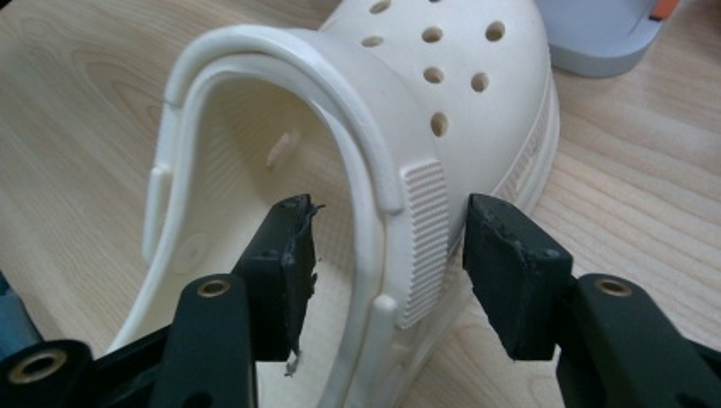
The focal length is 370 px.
[request] Depth order question: does the spot at pixel [364, 111] come after the spot at pixel [602, 215] going away from the camera? True or false?
[reply] false
[request] Would you say the spot at pixel [545, 51] sits under 0.072 metres away from the camera? True or false?
[reply] false
[request] From the camera, how far is the spot at pixel [254, 262] (m)? Number only.
[reply] 0.069
